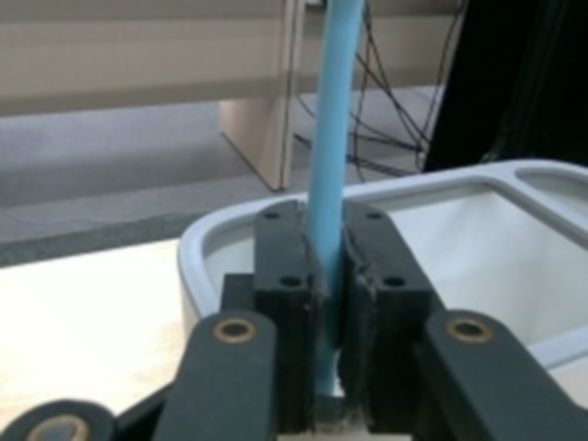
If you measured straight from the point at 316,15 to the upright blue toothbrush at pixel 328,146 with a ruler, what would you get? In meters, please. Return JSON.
{"answer_m": 1.52}
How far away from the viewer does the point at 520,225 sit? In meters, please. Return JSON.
{"answer_m": 0.18}
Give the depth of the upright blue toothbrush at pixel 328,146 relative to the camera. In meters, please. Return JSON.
{"answer_m": 0.09}
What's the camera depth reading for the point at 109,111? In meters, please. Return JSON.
{"answer_m": 2.26}
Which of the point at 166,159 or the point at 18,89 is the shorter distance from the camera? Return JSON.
{"answer": "point at 18,89"}
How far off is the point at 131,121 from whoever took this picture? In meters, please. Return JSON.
{"answer_m": 2.19}
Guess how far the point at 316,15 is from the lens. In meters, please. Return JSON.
{"answer_m": 1.51}
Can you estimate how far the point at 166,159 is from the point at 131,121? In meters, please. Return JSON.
{"answer_m": 0.40}
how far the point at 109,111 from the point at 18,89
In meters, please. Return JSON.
{"answer_m": 1.01}
